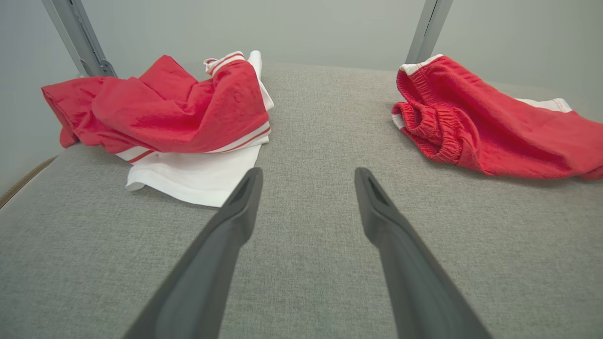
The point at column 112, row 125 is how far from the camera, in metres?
0.191 m
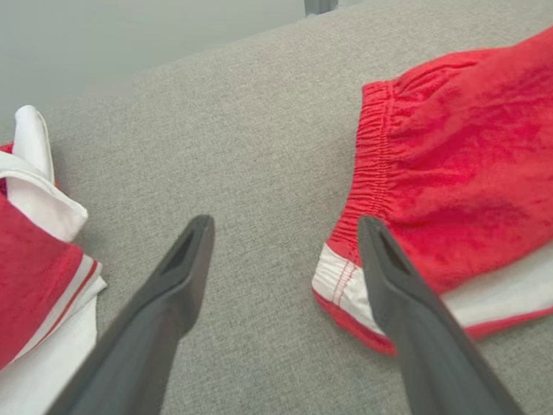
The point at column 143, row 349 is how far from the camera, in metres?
0.068 m
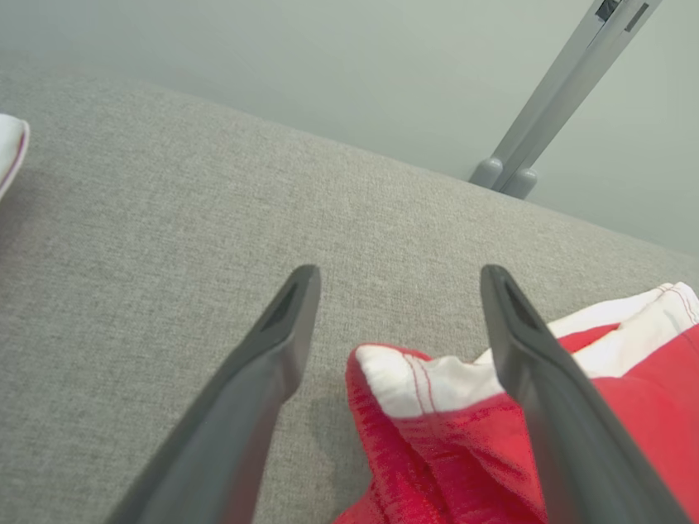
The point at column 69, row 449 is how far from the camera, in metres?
0.138 m
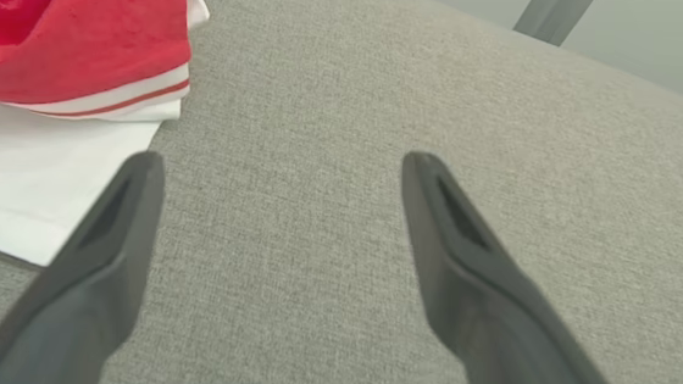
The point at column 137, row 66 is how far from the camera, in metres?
0.222 m
